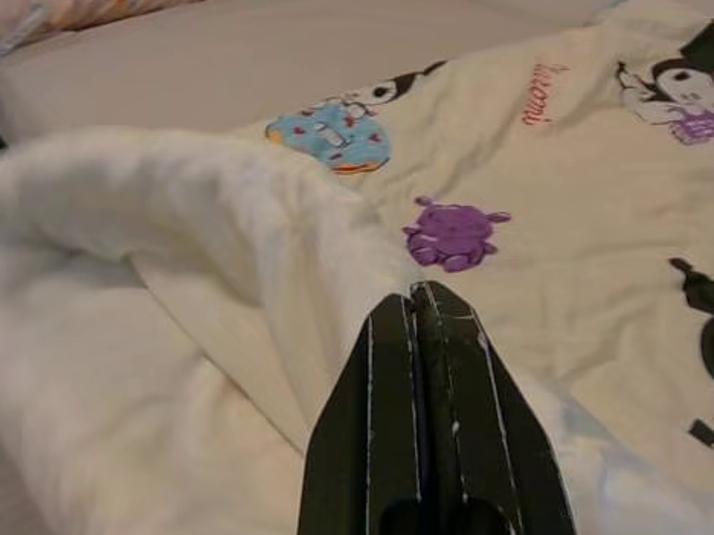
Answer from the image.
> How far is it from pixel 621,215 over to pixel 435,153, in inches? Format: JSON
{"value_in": 7.8}
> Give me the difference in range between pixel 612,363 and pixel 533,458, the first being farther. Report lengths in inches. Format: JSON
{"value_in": 14.1}
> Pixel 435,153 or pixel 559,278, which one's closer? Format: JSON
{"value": "pixel 559,278"}
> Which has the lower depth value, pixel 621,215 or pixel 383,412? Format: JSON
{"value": "pixel 383,412"}
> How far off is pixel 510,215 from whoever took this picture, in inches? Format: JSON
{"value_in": 23.1}
